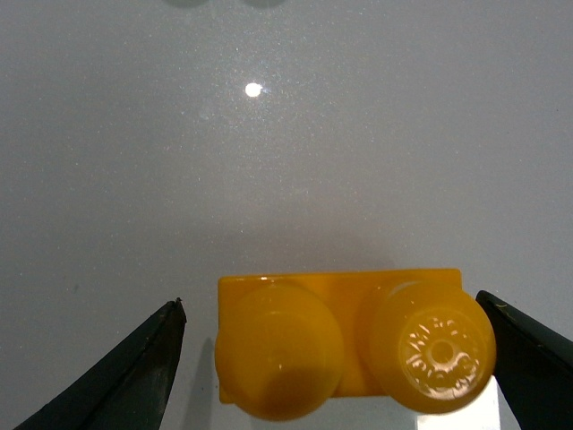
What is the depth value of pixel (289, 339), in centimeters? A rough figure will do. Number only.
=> 7
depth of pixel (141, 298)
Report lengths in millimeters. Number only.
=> 129
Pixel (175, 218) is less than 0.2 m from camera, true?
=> yes
